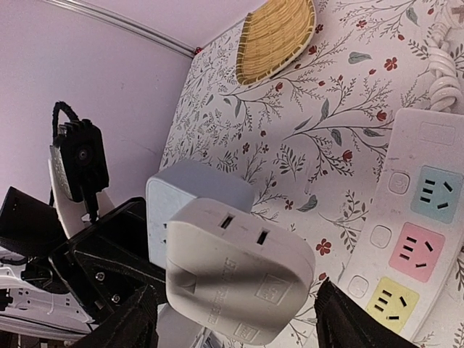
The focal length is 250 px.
Pushing the white plug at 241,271 away from the socket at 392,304: right or left, camera view?
left
Seen by the camera, which item is not farther left, the white plug or the pink block at 419,246?
the pink block
Would telling the robot to swing its gripper rightward in the camera frame send it toward it or away from it, with respect to the pink block at 419,246?
toward it
Were both items moved onto the same ray from the camera without changing their distances, which would be the occluded one, the socket or the white plug?
the socket
